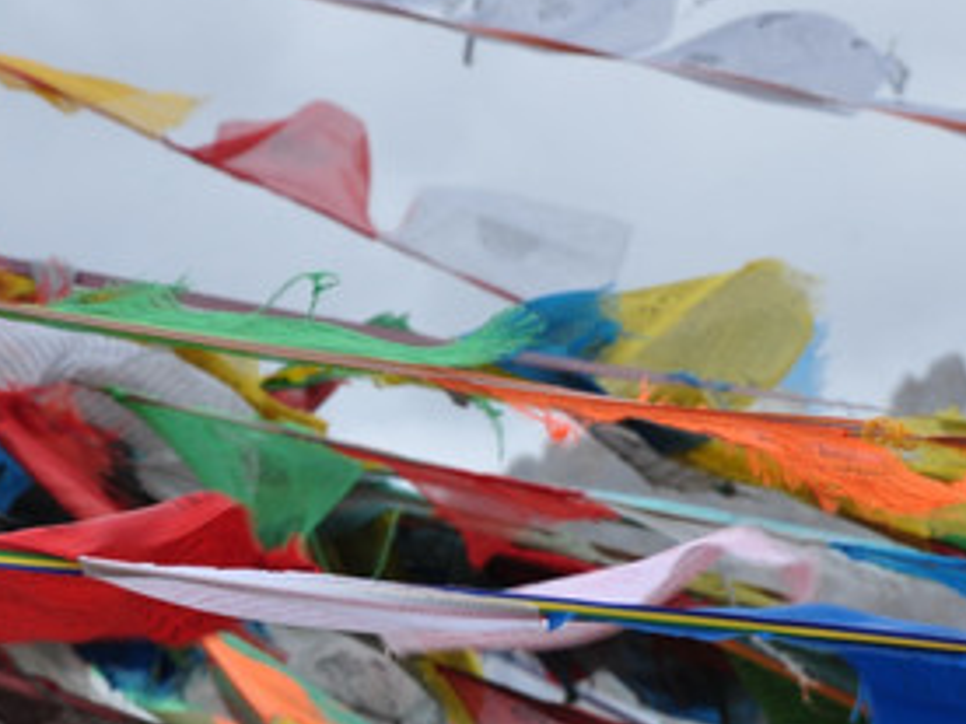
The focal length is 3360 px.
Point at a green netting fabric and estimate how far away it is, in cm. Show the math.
Position in the image: (299, 330)
Edge pixels: (54, 306), (533, 341)
Size in the image = sqrt((533 - 54)^2 + (341 - 306)^2) = 480 px
True size: about 31.5 cm
Distance from the camera = focal length * true size / size in the image = 3360 * 31.5 / 480 = 220.5 cm
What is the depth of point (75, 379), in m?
2.307
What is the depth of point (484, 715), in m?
2.424
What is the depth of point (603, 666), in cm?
243.5
